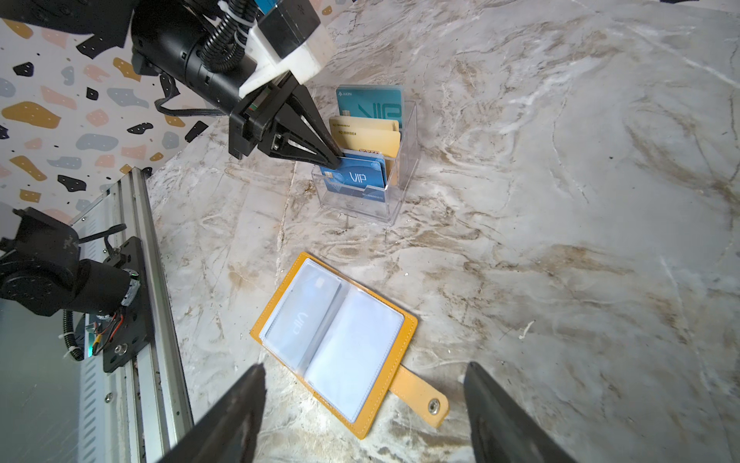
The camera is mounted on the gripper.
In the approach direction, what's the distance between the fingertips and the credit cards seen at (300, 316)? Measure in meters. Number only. 0.145
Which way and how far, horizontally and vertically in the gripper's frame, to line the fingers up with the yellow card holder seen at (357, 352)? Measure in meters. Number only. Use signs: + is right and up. [-0.005, -0.118]
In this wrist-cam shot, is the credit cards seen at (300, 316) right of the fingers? nope
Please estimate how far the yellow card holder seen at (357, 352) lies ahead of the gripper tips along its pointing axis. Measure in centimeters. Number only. 10.6
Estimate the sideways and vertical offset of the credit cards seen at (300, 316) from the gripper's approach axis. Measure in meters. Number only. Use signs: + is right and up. [-0.066, -0.114]
